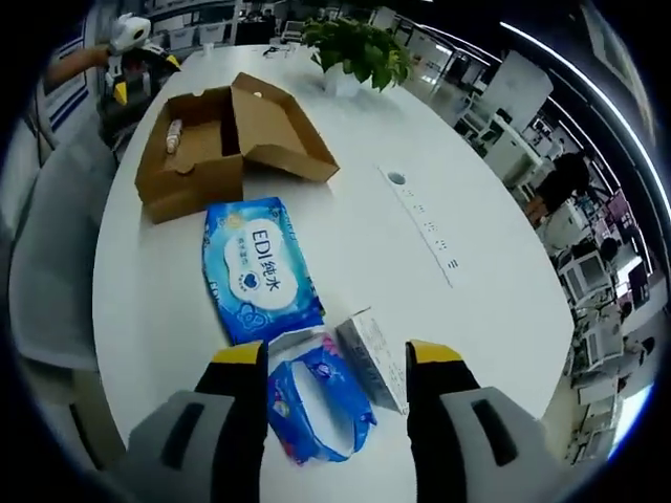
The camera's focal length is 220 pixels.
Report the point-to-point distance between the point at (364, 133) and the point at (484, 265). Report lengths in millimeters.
429 mm or so.
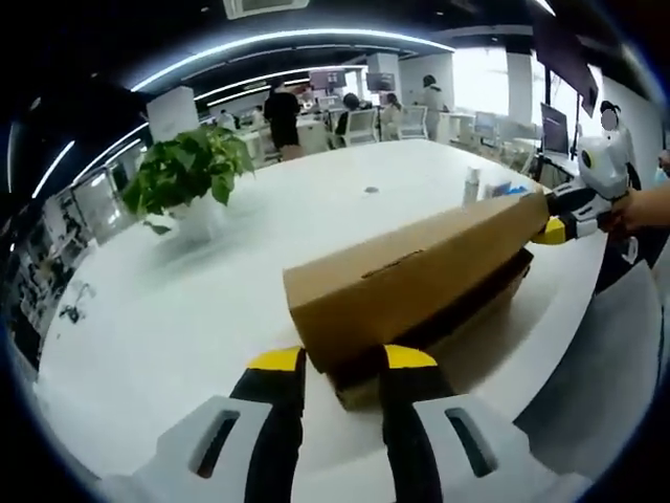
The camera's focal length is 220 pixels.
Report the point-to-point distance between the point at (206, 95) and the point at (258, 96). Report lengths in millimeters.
1525 mm or so.
